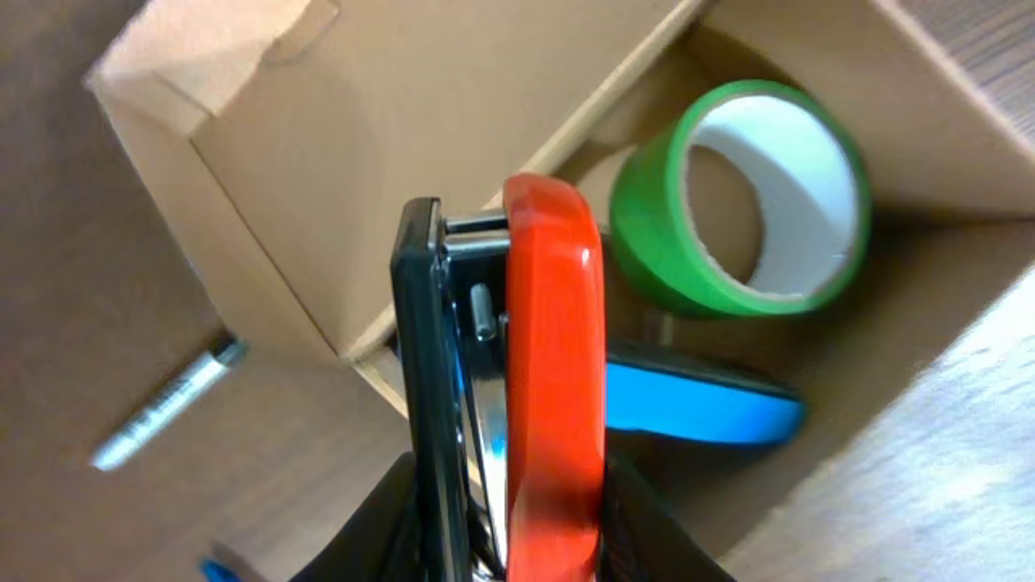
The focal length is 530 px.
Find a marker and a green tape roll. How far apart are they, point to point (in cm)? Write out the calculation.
Marker: pixel (217, 361), depth ~ 25.5 cm
Green tape roll: pixel (756, 120), depth ~ 21.3 cm
Offset across the image ~ 26.6 cm
Depth offset = 25.5 - 21.3 = 4.2 cm
Straight-line distance = sqrt(offset across the image**2 + depth offset**2) = sqrt(26.6**2 + 4.2**2) = 26.9 cm
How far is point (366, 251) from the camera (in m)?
0.168
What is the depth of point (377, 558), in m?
0.063
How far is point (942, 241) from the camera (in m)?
0.198
